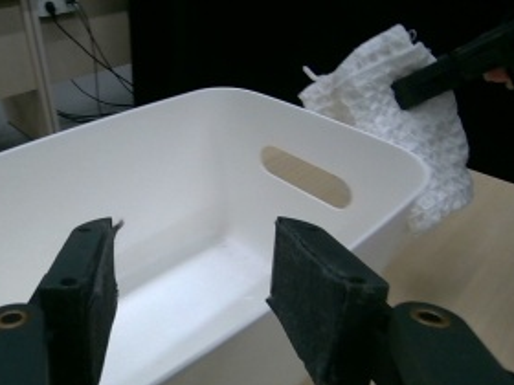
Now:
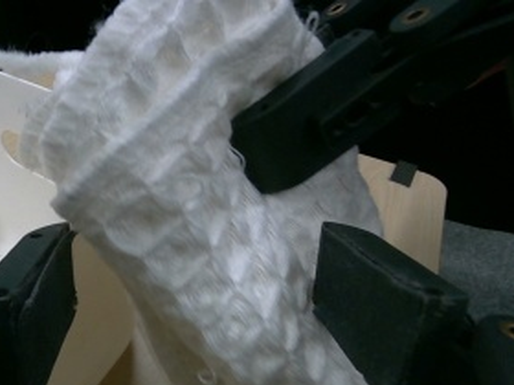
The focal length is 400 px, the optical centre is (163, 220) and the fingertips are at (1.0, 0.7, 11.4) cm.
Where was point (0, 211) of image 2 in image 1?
[233, 210]
